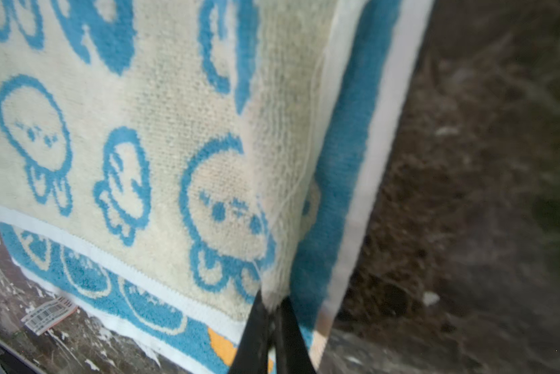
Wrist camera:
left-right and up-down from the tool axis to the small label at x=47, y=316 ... 7.4 inches to the left, 3.9 inches down.
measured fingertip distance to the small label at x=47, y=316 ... 8.7 inches.
